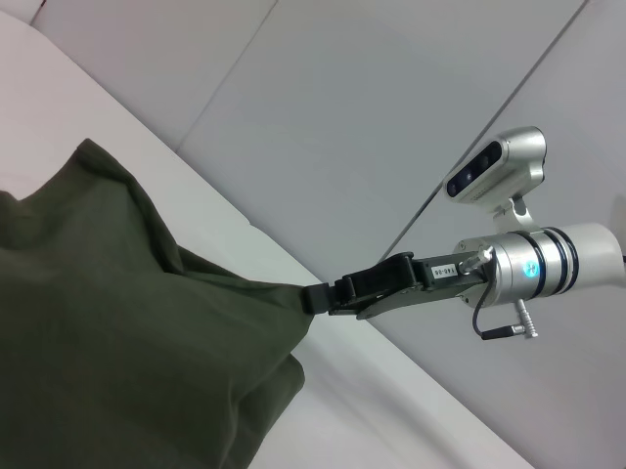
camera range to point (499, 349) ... 80.6cm
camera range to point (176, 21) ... 99.9cm
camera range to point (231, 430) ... 38.2cm
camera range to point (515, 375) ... 79.9cm
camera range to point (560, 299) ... 78.1cm
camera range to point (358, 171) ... 88.1cm
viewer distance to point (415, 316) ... 84.5cm
